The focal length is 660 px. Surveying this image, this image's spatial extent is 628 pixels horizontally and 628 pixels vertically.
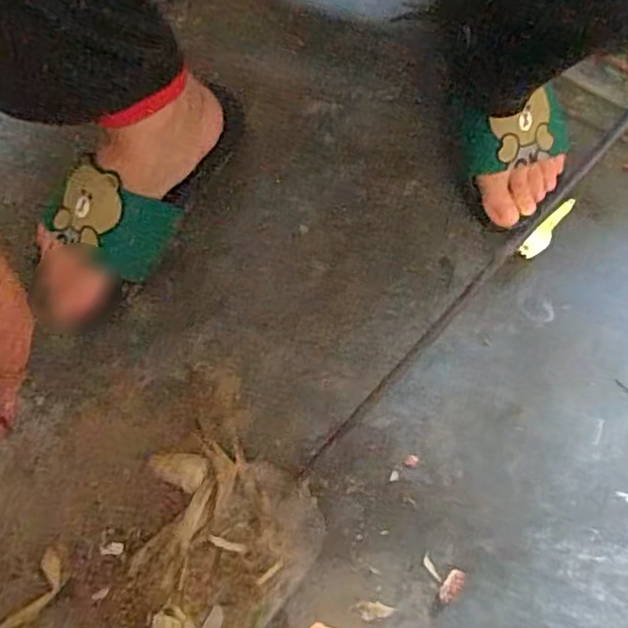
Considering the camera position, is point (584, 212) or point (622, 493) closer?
point (622, 493)

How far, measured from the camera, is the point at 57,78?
43.6cm

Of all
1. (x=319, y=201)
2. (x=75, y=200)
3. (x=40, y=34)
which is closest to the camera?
(x=40, y=34)

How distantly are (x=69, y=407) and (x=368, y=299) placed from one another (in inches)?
10.14

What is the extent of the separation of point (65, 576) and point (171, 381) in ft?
0.519

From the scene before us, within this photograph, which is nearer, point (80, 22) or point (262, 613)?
point (80, 22)

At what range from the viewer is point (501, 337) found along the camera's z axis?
1.789 ft

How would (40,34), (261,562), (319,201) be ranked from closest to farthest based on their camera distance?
(40,34)
(261,562)
(319,201)

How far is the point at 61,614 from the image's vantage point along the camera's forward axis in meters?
0.500

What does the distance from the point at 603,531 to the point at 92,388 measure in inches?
16.53

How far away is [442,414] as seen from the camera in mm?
527

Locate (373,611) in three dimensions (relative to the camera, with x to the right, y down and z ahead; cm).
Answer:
(4.6, 21.9, 48.9)

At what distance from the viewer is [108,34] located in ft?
1.459

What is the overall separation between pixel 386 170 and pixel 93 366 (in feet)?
1.002

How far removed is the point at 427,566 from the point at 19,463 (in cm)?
32.4

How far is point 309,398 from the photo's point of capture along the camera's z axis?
0.539 m

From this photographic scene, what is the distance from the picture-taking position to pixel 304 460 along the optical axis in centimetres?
51.5

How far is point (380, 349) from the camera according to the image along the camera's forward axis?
0.552 meters

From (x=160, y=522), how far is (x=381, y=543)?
16.7 centimetres

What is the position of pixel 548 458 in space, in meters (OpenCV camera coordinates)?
(0.189, 0.115, 0.514)

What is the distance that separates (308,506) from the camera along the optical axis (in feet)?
1.616

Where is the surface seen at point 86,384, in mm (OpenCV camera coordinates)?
(-181, 56, 558)

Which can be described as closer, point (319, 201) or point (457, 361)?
point (457, 361)
